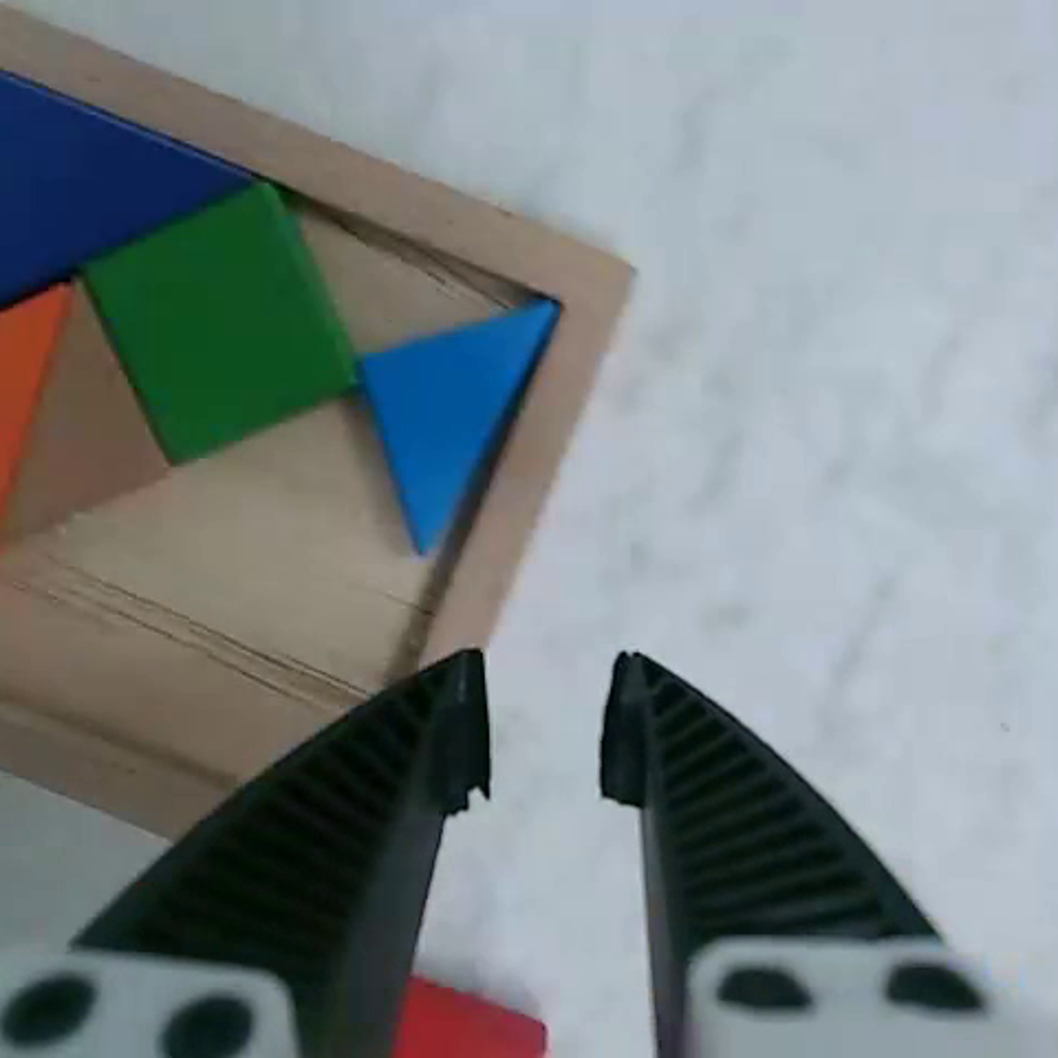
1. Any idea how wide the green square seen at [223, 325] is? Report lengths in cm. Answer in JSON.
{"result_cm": 3.5}
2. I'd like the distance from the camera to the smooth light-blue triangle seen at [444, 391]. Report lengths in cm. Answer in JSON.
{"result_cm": 16.6}
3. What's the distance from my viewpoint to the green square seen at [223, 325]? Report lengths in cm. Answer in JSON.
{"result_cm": 16.2}
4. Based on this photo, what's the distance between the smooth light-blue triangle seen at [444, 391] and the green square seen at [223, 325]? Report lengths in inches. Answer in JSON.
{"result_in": 1.5}
